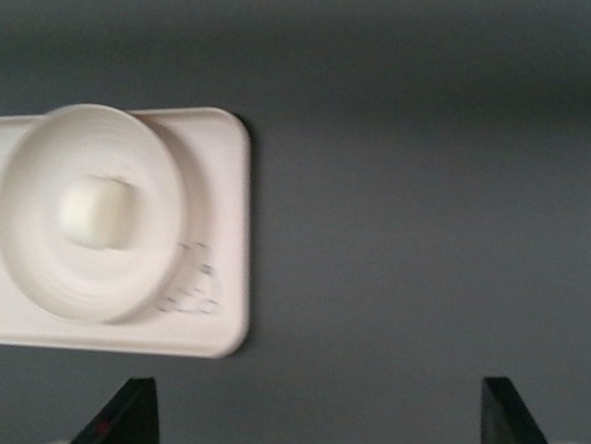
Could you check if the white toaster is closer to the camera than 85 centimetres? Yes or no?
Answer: white toaster not found
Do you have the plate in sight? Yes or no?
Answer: yes
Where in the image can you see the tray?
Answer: <223, 231>
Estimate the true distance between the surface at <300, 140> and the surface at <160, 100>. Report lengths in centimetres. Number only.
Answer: 14
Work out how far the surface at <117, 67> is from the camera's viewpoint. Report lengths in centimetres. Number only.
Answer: 54
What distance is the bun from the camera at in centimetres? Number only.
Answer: 54
